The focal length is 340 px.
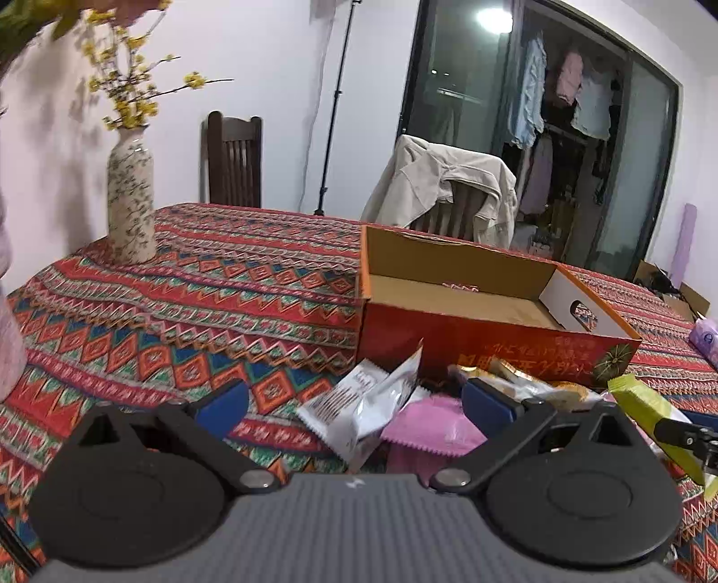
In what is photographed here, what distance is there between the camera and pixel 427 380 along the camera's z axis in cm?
29.0

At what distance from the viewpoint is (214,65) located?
0.665m

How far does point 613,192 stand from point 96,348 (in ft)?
9.564

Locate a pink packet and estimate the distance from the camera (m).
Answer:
[430,430], 0.189 m

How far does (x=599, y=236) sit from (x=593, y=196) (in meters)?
1.353

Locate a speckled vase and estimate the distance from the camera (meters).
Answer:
[129,201], 0.355 meters

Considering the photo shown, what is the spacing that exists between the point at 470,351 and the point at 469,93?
7.028 feet

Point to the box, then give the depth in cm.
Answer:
(493, 340), 26.9 cm

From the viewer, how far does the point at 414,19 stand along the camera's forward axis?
4.822 ft

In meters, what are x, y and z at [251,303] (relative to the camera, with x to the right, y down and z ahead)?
(-0.117, 0.005, 0.361)

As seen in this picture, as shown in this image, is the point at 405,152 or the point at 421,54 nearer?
the point at 405,152

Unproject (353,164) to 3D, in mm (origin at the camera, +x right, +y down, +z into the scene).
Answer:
(-20, -767, 1820)

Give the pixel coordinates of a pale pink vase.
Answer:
(9, 340)

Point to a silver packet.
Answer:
(359,403)

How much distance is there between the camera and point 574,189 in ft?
11.003

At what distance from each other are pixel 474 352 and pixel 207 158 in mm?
845

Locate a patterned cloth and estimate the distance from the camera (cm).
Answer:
(202, 314), 32.3 cm

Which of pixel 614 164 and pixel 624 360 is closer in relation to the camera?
pixel 624 360

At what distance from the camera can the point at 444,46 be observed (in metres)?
1.622

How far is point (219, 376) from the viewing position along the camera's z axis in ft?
0.824

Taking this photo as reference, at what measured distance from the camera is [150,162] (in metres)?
0.362

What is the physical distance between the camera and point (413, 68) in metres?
1.659

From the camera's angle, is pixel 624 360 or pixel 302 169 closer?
pixel 624 360
